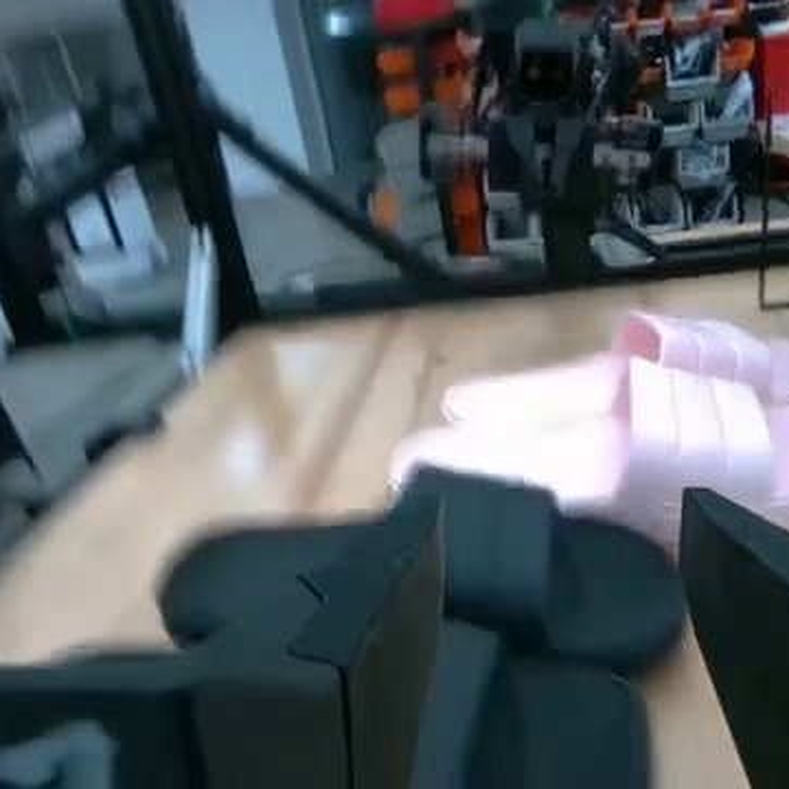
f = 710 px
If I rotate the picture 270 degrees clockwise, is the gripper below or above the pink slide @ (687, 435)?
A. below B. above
A.
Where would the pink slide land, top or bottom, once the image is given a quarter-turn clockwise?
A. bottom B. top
A.
